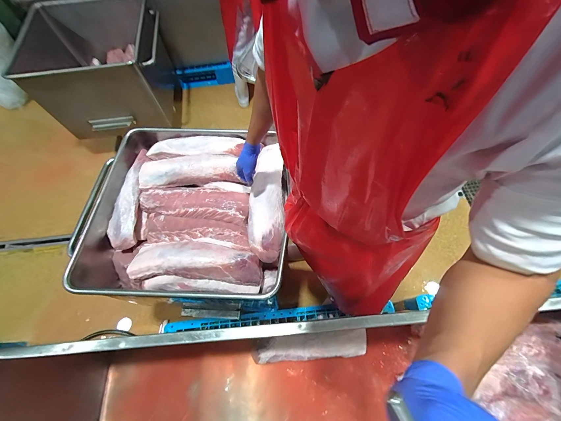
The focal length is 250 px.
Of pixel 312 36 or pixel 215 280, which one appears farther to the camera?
pixel 215 280

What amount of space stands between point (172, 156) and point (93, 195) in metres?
0.310

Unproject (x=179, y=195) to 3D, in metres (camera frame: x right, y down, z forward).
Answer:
(-0.372, -0.055, 0.925)

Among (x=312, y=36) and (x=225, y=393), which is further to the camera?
(x=225, y=393)

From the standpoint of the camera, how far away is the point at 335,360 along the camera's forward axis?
108.2cm

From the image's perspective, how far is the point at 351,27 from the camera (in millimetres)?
201

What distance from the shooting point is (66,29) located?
1180 mm

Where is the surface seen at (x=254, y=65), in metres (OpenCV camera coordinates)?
(-0.102, -0.576, 1.002)

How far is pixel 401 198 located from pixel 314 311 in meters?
1.049

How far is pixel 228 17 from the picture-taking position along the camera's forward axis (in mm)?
1340

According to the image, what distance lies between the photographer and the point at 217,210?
0.899 m

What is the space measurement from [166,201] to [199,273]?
0.318m

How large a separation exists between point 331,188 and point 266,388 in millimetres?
1047

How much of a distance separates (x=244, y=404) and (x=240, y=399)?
2.6 centimetres

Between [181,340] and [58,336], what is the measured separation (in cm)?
113.6

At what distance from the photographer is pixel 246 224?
900 mm

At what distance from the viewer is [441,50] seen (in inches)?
6.36

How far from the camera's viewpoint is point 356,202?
0.311 meters

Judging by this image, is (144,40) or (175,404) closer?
(175,404)

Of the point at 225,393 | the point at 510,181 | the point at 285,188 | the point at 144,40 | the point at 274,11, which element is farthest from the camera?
the point at 144,40

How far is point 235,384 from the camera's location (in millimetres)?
1049

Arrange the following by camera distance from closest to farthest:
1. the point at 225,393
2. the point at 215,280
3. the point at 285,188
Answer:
1. the point at 215,280
2. the point at 285,188
3. the point at 225,393

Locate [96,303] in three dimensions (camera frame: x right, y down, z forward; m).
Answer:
(-0.975, 0.495, 1.334)
